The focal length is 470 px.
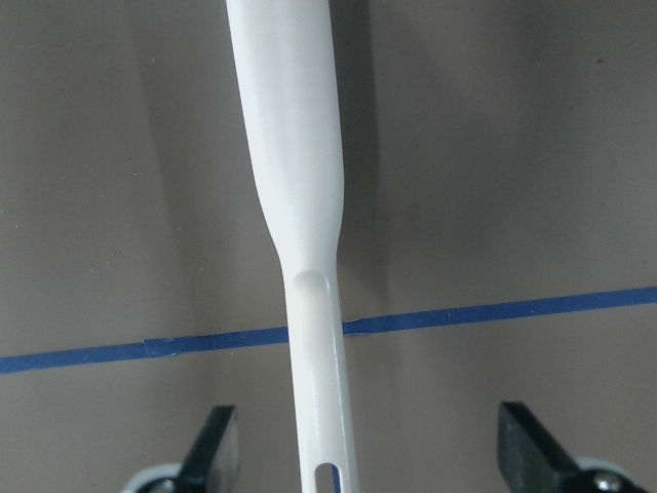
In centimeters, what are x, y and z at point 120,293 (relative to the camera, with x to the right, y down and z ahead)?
(-11.9, 2.8, 26.3)

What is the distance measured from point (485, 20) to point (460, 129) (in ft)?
0.17

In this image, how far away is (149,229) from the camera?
10.01 inches

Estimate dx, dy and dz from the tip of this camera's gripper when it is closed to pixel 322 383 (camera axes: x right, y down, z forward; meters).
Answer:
(-0.016, -0.001, 0.039)

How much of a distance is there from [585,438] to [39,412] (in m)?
0.33

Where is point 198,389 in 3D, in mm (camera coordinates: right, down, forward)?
(-80, 86, 279)

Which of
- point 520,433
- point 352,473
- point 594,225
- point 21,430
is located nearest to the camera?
point 520,433

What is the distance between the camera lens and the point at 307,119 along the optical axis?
187 mm

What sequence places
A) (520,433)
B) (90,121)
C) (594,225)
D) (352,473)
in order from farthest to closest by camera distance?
(594,225) → (90,121) → (352,473) → (520,433)

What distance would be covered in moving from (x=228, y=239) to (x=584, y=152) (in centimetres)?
19.5

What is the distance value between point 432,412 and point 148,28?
0.856 ft

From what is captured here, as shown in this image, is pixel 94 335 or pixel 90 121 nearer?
pixel 90 121

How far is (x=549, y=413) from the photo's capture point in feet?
0.95

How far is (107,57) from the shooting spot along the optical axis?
23.2 cm

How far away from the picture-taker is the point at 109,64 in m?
0.23

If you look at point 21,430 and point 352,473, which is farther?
point 21,430

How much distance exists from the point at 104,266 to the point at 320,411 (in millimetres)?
147

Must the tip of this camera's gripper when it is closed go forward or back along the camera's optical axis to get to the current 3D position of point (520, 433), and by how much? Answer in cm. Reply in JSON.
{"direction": "back", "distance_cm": 2.6}

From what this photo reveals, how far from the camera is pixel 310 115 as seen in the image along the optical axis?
187 mm

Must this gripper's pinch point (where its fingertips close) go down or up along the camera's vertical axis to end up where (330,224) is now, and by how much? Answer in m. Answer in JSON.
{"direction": "up", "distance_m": 0.068}

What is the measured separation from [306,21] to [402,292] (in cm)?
15.0

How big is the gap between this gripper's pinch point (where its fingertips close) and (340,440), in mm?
48

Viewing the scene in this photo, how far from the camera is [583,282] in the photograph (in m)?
0.27

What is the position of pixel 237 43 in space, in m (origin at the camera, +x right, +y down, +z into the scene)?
(-0.037, -0.076, 0.181)

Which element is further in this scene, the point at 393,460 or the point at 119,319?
the point at 393,460

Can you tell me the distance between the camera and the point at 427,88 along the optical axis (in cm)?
24.0

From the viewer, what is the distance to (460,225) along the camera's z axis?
0.847 ft
